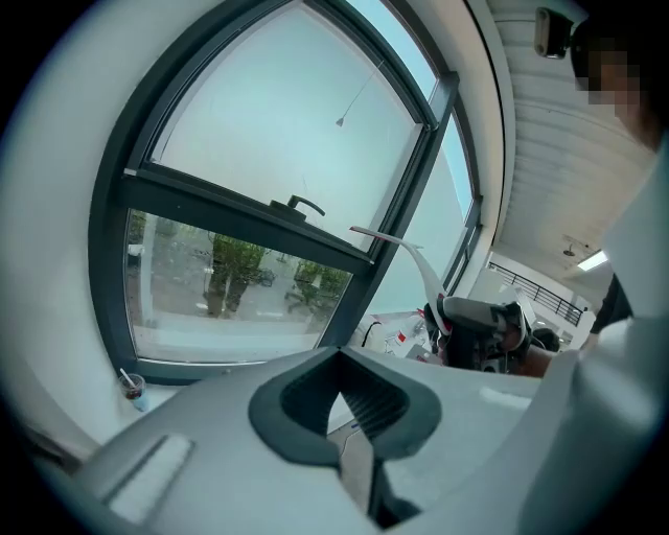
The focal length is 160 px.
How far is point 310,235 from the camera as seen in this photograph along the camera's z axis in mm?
483

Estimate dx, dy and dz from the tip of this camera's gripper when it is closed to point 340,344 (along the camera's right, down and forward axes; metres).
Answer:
(0.006, 0.347, 0.681)

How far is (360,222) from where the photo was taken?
0.670 m

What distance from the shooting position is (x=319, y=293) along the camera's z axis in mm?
764

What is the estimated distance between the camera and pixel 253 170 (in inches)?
14.55

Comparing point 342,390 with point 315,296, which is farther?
point 315,296

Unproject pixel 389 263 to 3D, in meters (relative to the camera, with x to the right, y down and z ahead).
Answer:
(0.250, -0.025, 0.740)

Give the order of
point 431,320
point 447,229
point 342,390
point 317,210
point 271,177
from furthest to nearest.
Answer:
1. point 447,229
2. point 317,210
3. point 271,177
4. point 431,320
5. point 342,390

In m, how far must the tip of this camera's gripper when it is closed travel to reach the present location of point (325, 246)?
0.464

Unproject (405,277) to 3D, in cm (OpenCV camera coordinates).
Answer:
(53.2, 6.6, 118.7)

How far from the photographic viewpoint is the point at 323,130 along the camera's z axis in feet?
1.391

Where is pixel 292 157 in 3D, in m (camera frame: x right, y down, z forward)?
(-0.139, -0.343, 0.414)

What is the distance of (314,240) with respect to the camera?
1.687ft

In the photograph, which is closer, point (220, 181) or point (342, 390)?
point (342, 390)

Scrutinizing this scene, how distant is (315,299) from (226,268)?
0.426m

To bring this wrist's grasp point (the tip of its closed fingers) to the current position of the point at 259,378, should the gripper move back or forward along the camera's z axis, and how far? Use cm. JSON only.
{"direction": "back", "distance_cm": 4.8}

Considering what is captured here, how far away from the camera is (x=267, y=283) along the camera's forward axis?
59.0 centimetres

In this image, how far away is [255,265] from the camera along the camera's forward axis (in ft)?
1.756

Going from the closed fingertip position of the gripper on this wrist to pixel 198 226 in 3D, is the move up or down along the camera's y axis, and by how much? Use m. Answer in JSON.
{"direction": "up", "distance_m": 0.158}

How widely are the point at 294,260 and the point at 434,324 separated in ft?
1.785

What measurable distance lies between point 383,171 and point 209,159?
64.6 centimetres

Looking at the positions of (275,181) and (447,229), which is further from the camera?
(447,229)

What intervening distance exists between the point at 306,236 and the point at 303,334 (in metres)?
0.574

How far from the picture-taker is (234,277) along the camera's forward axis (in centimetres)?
50.5

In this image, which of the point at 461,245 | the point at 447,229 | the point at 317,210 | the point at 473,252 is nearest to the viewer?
the point at 317,210

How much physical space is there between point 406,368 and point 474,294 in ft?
10.377

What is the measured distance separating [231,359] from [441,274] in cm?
222.6
